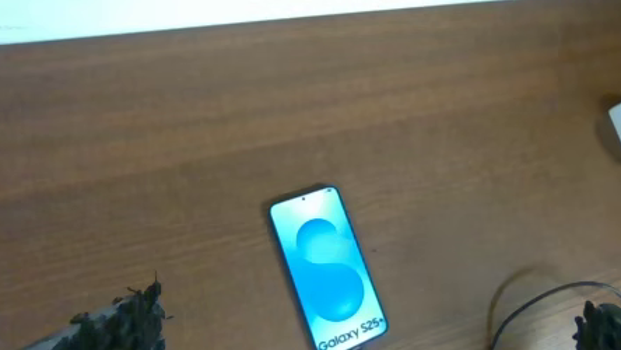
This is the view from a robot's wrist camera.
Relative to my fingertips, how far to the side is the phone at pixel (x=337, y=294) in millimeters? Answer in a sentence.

To line the gripper up with the phone at pixel (x=337, y=294), it needs to move 42 mm to the left.

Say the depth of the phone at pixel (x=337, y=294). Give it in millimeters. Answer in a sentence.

The distance between the lens and the phone at pixel (x=337, y=294) is 446 mm.

